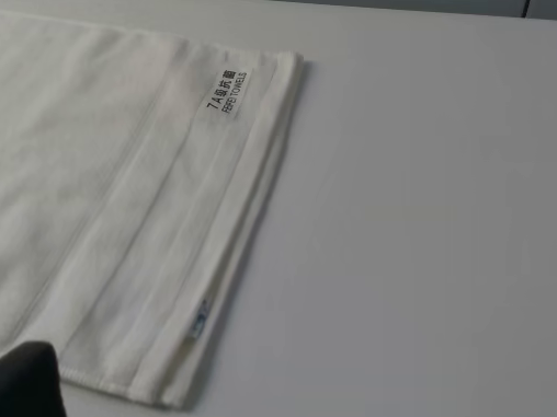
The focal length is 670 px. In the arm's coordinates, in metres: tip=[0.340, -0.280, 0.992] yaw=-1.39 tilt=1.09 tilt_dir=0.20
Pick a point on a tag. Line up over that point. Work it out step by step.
Tag: at (226, 92)
Spot straight below the gripper: below the image
Error right in the image ≈ -0.056 m
Error up in the image ≈ 0.362 m
Image right, in the arm's axes = (cos(yaw), sin(yaw)) = (cos(-1.39), sin(-1.39)) = (0.180, -0.984)
Image up, in the arm's axes = (-sin(yaw), cos(yaw)) = (0.984, 0.180)
Move = error right × image right + error up × image up = -0.056 × (0.180, -0.984) + 0.362 × (0.984, 0.180) = (0.346, 0.120) m
Target = tip + move = (0.340, -0.280) + (0.346, 0.120) = (0.686, -0.160) m
Length of the move = √(0.346² + 0.120²) = 0.366 m
Lined up already (within 0.02 m)? 0.366 ≥ 0.02, so no
